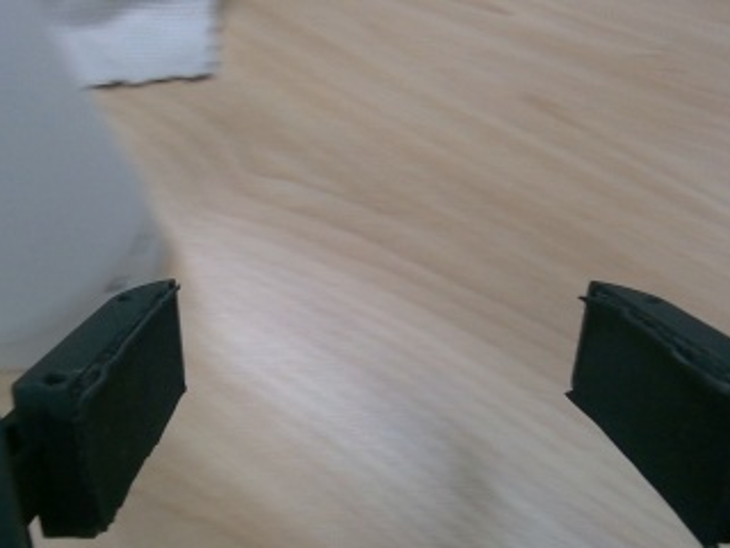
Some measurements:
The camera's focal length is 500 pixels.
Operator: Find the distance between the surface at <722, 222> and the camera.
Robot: 19.3 centimeters, roughly.
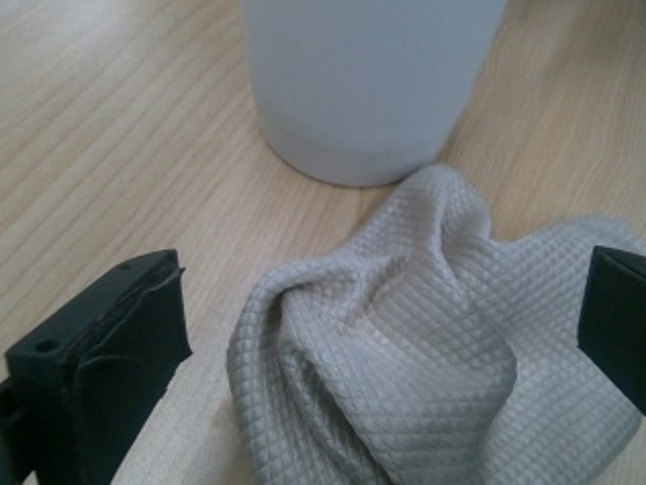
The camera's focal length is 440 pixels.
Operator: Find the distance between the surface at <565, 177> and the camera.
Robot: 17.9 centimeters, roughly.
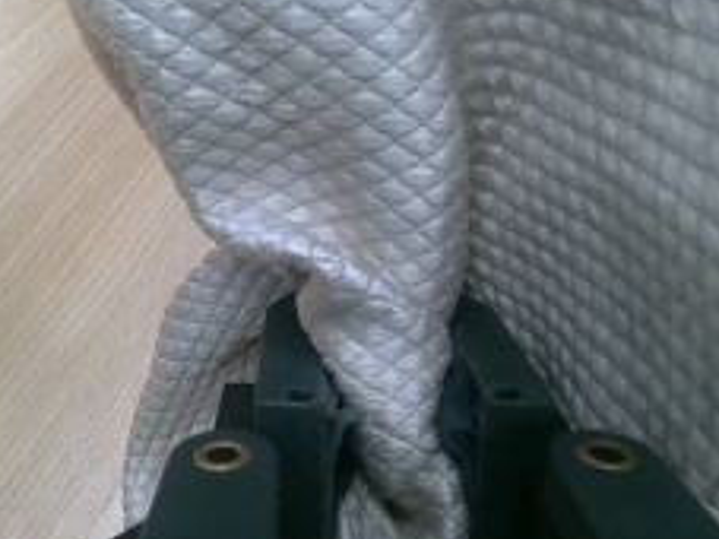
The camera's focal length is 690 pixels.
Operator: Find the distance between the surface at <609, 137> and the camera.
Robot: 8.1 centimeters, roughly.
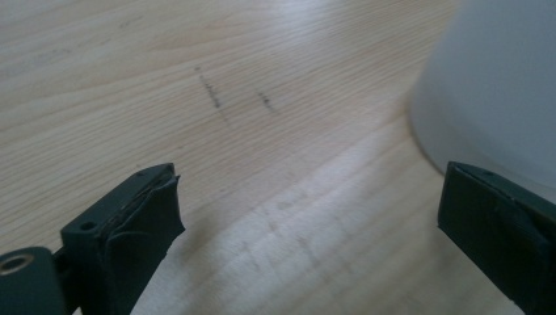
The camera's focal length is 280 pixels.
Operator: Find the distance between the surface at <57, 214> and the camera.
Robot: 11.0 centimeters, roughly.
